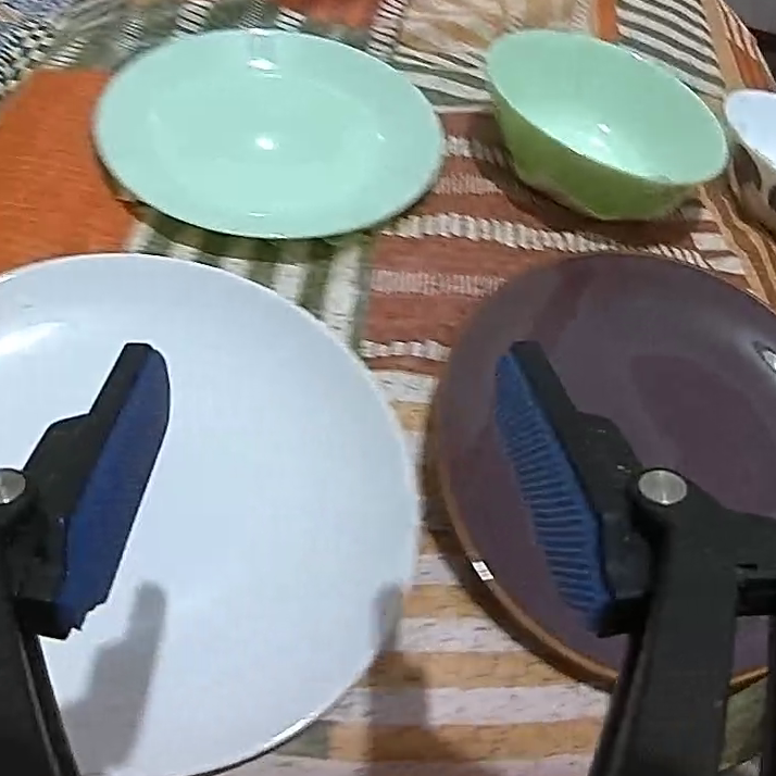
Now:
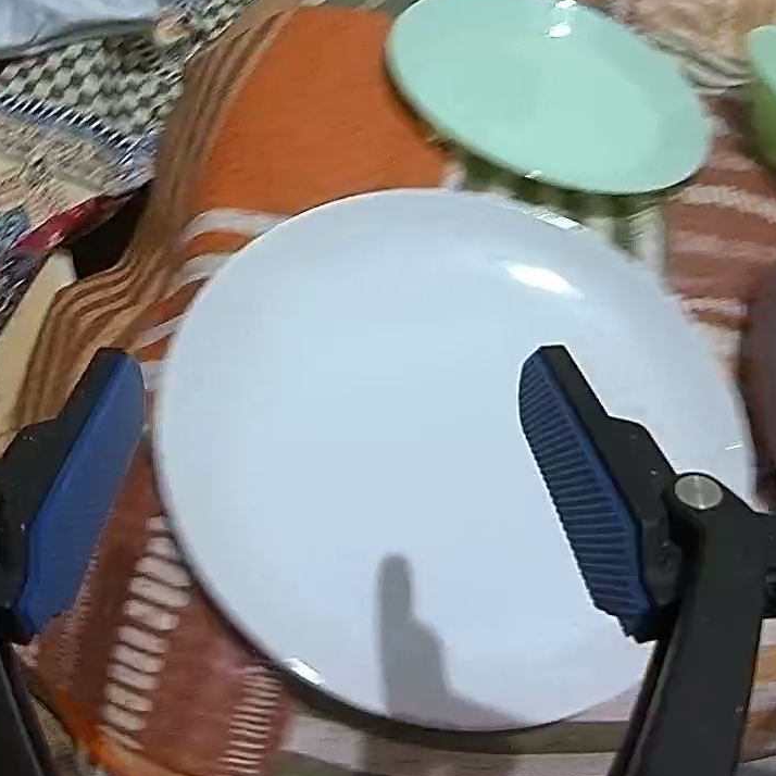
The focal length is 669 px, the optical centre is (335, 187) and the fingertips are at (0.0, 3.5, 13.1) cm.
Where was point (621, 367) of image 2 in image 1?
[273, 427]
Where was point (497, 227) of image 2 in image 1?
[163, 287]
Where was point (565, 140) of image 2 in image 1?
[267, 184]
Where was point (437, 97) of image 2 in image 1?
[135, 155]
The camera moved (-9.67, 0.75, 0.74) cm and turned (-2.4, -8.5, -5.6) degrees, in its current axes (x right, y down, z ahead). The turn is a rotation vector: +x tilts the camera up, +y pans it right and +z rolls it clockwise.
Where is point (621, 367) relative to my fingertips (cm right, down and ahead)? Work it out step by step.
Same point in image 1: (273, 427)
Lens distortion: too large to triangulate
Depth by eye ≈ 22.0 cm
Right of the camera ≈ 10.3 cm
Down from the camera ≈ 6.5 cm
From the fingertips = (right, down, depth) - fingertips = (10.3, 6.5, 22.0) - (0.0, 3.5, 13.1) = (10.3, 3.0, 8.9) cm
Is that point where the fingertips would close? no
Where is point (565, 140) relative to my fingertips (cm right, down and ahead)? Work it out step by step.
Same point in image 1: (267, 184)
Lens distortion: small
With the camera's turn undone = (267, 184) rotated by (2.4, 8.5, 5.6) degrees = (368, 154)
Shift in x = 368 - 565 = -197 px
Pixels from centre = 368 - 335 = 33 px
Depth = (focal length · move right - pixels from centre · move ahead) / shift = (669 · (-9.67) - 33 · 0.74) / (-197) = (-6469.23 - 24.42) / (-197) = -6493.65 / (-197) = 33.0 cm
Right of the camera ≈ 11.8 cm
Down from the camera ≈ -2.4 cm
From the fingertips = (right, down, depth) - fingertips = (11.8, -2.4, 33.0) - (0.0, 3.5, 13.1) = (11.8, -5.9, 19.9) cm
Is that point where the fingertips would close? no
